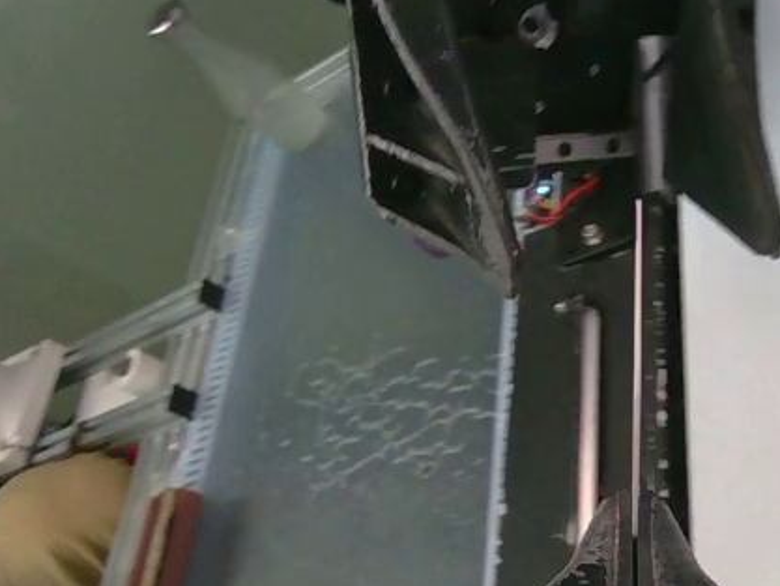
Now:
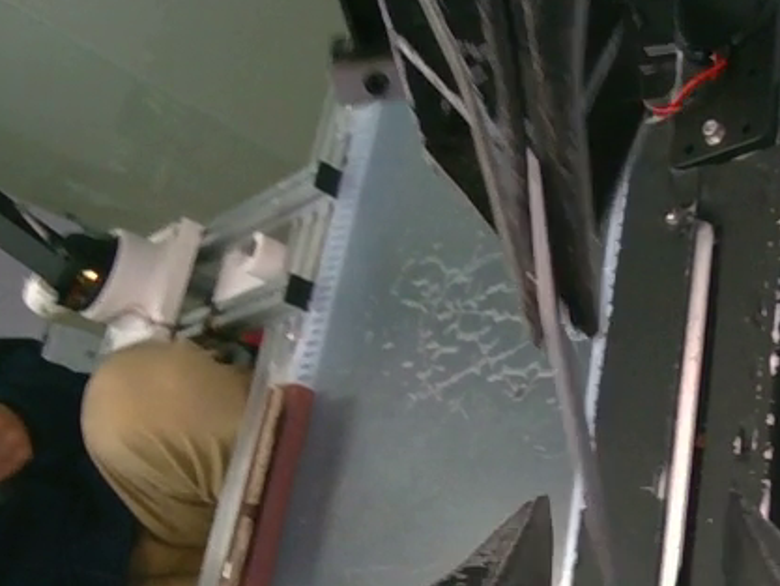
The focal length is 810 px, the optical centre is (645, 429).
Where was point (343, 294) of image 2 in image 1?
[231, 401]
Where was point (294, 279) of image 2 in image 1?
[178, 390]
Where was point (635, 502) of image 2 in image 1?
[547, 550]
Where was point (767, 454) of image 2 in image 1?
[664, 493]
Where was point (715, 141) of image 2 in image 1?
[595, 242]
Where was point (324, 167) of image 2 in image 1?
[207, 284]
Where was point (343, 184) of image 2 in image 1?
[226, 299]
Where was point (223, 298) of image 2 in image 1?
[91, 416]
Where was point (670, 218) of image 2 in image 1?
[559, 306]
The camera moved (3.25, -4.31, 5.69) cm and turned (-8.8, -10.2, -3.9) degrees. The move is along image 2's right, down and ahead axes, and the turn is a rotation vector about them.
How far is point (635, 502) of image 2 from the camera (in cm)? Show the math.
Match in image 1: (547, 550)
Lens distortion: small
Without the rotation = (547, 550) rotated by (8.8, 10.2, 3.9) degrees = (689, 422)
Shift in y = 422 − 502 = -80 px
Pixels from centre = 422 − 429 = -7 px
Depth = (focal length × move down − pixels from centre × move ahead) / shift = (810 × (-4.31) − (-7) × 5.69) / (-80) = (-3491.1 − (-39.83)) / (-80) = -3451.27 / (-80) = 43.1 cm
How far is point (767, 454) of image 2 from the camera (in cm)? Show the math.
Match in image 1: (664, 493)
Lens distortion: small
Without the rotation = (664, 493) rotated by (8.8, 10.2, 3.9) degrees = (810, 374)
Shift in y = 374 − 454 = -80 px
Pixels from centre = 374 − 429 = -55 px
Depth = (focal length × move down − pixels from centre × move ahead) / shift = (810 × (-4.31) − (-55) × 5.69) / (-80) = (-3491.1 − (-312.95)) / (-80) = -3178.15 / (-80) = 39.7 cm
